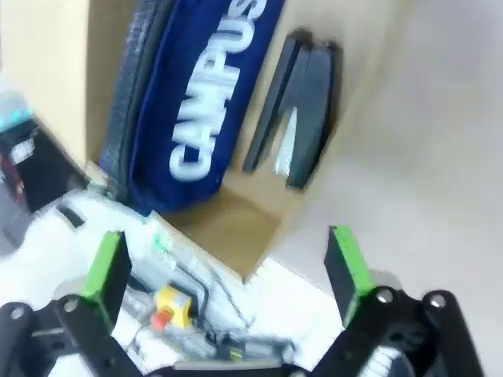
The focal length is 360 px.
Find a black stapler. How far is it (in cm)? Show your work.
Position in the image: (302, 89)
Edge pixels: (266, 98), (331, 120)
Span in pixels = sqrt((331 - 266)**2 + (120 - 98)**2) = 69 px
Actual span ~ 5.0 cm
Distance = focal length * actual span / span in pixels = 360 * 5.0 / 69 = 26.1 cm
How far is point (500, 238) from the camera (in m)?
0.203
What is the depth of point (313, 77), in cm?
23.0
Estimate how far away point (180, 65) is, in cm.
22.2
